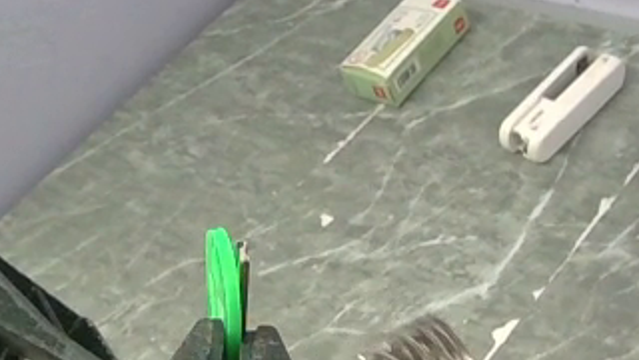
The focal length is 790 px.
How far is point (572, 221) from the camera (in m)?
0.543
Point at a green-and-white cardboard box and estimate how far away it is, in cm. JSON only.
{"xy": [422, 29], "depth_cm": 67.8}
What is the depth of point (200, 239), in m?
0.671
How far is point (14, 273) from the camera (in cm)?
24.9
